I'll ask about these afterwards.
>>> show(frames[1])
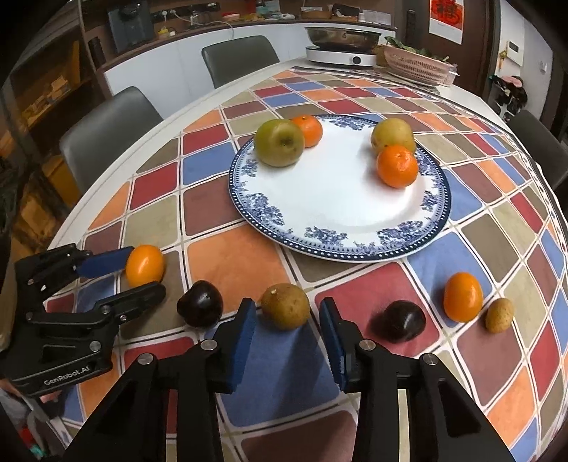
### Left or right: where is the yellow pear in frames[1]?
Right.

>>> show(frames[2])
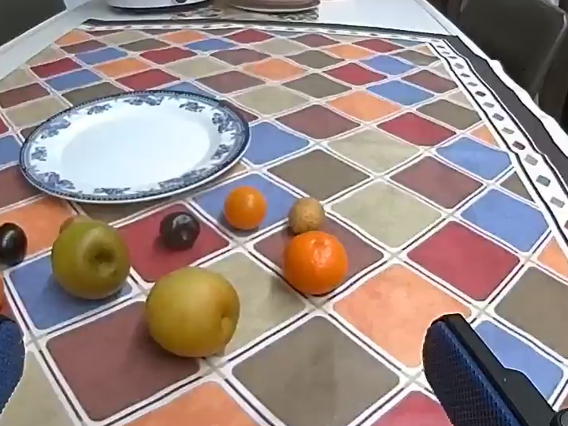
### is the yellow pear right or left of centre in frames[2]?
Left.

